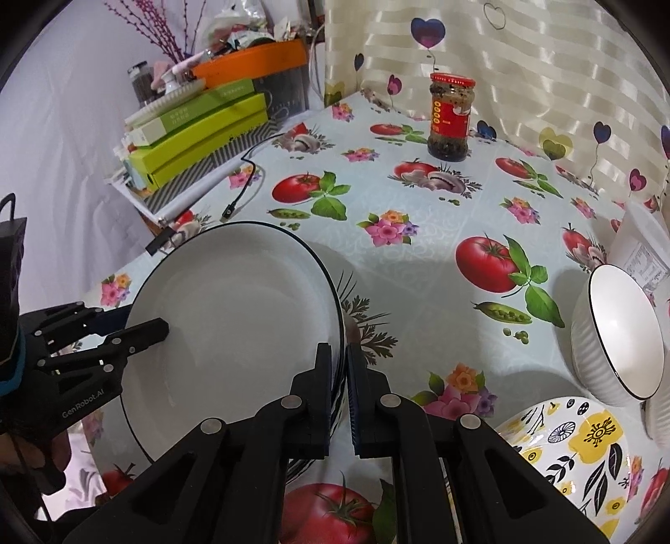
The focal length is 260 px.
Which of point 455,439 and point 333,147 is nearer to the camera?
point 455,439

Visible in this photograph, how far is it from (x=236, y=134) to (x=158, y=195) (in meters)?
0.19

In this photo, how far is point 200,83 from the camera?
0.31 metres

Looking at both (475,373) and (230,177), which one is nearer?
(475,373)

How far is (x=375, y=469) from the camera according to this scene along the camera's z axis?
0.428 feet

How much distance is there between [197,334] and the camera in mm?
167

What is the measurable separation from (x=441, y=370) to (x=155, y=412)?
0.21 meters

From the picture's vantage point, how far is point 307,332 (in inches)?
5.81

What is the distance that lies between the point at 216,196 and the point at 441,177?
0.32m

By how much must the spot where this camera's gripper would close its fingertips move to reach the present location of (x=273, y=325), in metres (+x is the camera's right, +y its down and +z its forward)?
(-0.040, -0.010, 0.029)

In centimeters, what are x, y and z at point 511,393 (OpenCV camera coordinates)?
(12.8, 8.0, 14.2)

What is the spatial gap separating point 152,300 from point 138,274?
0.16 meters

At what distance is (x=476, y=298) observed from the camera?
19.3 centimetres

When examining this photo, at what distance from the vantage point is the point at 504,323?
0.17 metres

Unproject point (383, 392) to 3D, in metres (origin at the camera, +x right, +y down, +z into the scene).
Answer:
(0.017, 0.038, 0.084)

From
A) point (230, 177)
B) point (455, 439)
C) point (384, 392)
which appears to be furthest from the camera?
point (230, 177)

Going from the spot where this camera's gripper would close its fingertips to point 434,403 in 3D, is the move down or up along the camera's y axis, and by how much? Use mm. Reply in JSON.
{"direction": "down", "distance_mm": 44}

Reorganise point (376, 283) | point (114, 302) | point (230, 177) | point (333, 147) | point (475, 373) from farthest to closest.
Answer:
point (333, 147), point (230, 177), point (114, 302), point (376, 283), point (475, 373)

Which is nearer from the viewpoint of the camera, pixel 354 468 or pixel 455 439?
pixel 455 439

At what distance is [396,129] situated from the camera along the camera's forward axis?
0.43 meters

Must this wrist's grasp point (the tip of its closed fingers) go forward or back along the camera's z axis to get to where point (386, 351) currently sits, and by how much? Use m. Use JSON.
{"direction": "forward", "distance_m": 0.049}

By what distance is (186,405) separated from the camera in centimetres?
14.7

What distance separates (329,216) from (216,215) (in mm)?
159

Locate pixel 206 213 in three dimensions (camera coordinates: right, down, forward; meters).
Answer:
(-0.180, -0.099, 0.320)

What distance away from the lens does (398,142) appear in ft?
1.26

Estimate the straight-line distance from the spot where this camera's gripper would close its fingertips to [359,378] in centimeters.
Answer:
3.9

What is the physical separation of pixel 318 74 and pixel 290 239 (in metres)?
0.61
